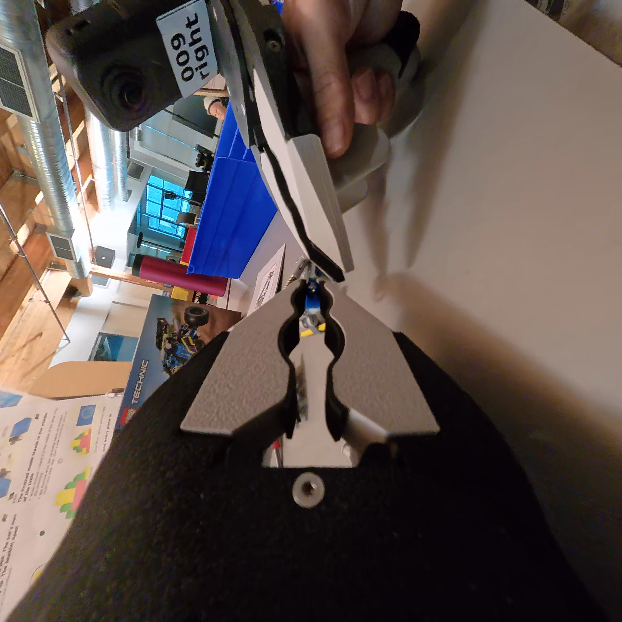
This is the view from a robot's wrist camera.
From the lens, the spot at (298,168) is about 12 cm away.
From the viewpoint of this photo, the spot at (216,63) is 17 cm away.
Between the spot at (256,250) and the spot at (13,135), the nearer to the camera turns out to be the spot at (256,250).
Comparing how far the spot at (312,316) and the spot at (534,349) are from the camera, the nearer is the spot at (534,349).
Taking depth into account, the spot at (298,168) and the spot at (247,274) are 40 cm apart.
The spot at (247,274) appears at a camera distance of 50 cm.
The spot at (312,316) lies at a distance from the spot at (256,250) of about 32 cm.
